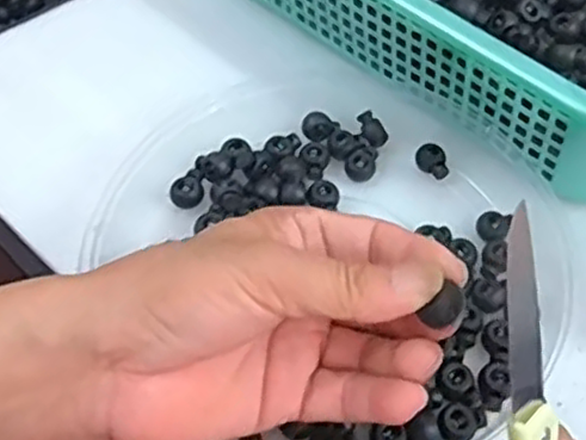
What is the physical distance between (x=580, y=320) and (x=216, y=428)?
204 mm

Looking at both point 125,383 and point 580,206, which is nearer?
point 125,383

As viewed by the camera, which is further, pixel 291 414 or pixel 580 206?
pixel 580 206

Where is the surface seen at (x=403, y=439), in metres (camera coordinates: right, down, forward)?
(0.050, 0.096, 0.348)

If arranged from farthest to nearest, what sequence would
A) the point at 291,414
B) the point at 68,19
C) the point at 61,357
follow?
1. the point at 68,19
2. the point at 291,414
3. the point at 61,357

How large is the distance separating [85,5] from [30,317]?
0.323 m

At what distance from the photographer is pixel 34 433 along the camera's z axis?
28.1cm

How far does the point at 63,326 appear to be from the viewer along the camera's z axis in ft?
0.883

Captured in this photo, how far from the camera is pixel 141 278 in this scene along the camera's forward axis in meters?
0.271

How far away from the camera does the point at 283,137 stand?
17.81 inches

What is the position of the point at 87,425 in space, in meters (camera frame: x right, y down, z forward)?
(-0.067, 0.067, 0.277)

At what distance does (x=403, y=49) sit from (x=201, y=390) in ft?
0.800

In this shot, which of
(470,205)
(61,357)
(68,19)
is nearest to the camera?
(61,357)

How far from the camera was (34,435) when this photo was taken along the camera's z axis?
0.924 ft

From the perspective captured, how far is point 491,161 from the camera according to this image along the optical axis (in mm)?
440

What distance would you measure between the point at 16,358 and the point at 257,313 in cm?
7.9

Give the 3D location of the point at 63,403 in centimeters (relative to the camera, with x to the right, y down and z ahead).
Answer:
(-7.5, 6.0, 27.6)

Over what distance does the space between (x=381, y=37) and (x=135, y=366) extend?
0.259 m

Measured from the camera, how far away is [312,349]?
30.8 centimetres

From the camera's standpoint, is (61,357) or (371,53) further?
(371,53)

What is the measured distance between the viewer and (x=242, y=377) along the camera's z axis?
0.972ft

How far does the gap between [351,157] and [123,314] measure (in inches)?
8.37

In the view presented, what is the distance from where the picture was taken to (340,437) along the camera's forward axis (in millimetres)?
351
